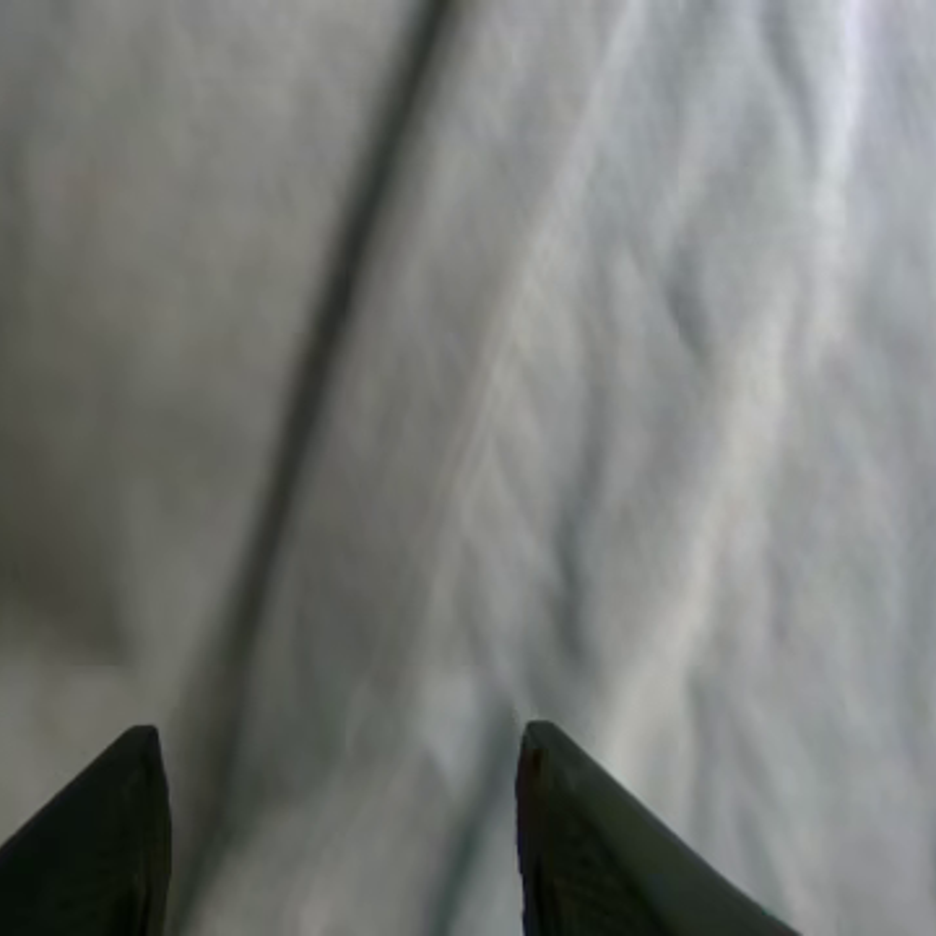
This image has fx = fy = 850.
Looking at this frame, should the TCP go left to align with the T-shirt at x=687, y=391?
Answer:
No.
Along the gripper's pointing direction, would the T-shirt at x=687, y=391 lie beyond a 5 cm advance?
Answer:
No.
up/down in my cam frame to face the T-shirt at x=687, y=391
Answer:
Up.
